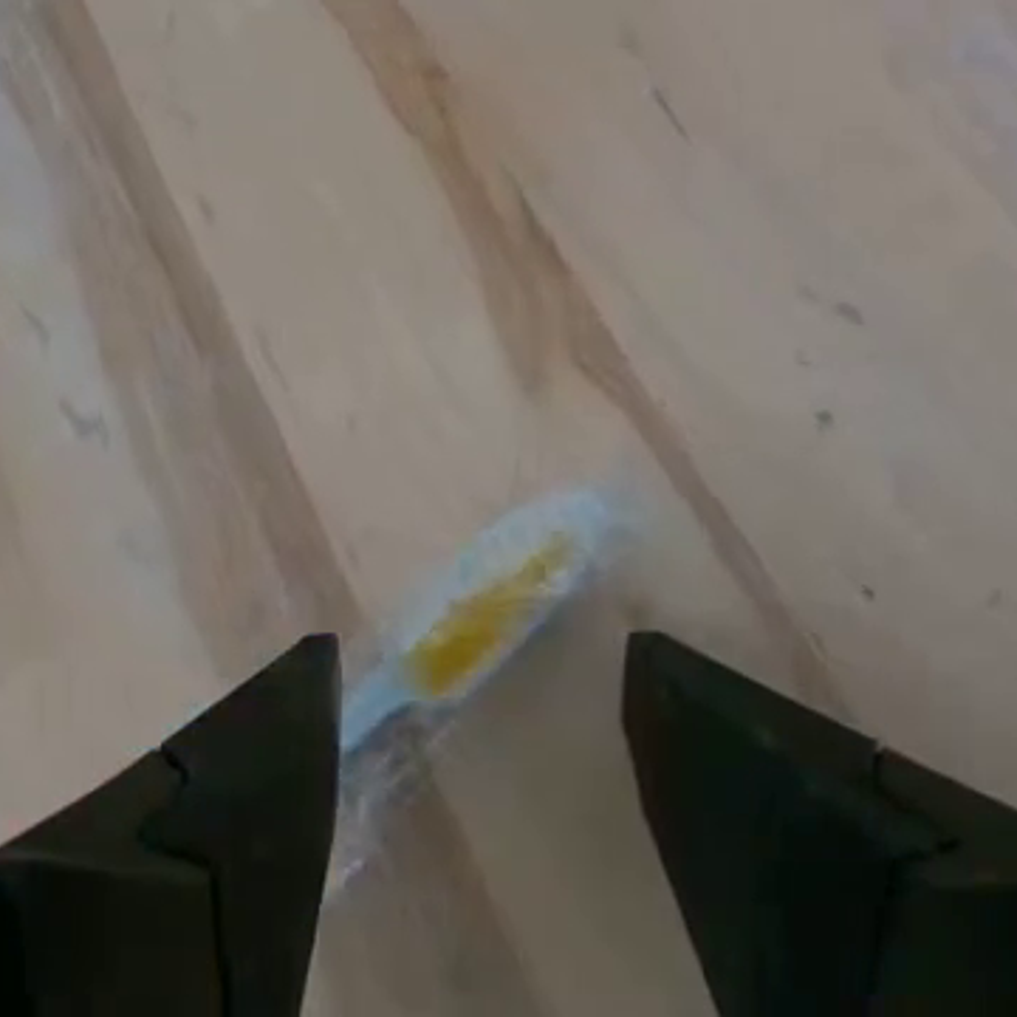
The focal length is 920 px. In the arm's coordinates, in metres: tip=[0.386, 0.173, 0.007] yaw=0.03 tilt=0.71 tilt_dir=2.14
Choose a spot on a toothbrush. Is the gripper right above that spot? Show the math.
Toothbrush: pixel (521, 569)
Spot straight below the gripper: (503, 673)
Offset right in the image ≈ 0.003 m
Offset up in the image ≈ 0.014 m
Image right, in the arm's axes = (cos(yaw), sin(yaw)) = (cos(0.03), sin(0.03)) = (1.000, 0.030)
Image up, in the arm's axes = (-sin(yaw), cos(yaw)) = (-0.030, 1.000)
Move = offset right × image right + offset up × image up = 0.003 × (1.000, 0.030) + 0.014 × (-0.030, 1.000) = (0.003, 0.014) m
New position = tip + move = (0.386, 0.173) + (0.003, 0.014) = (0.389, 0.187) m
Distance to move = √(0.003² + 0.014²) = 0.014 m
Lined up (within 0.02 m)? 0.014 < 0.02, so yes
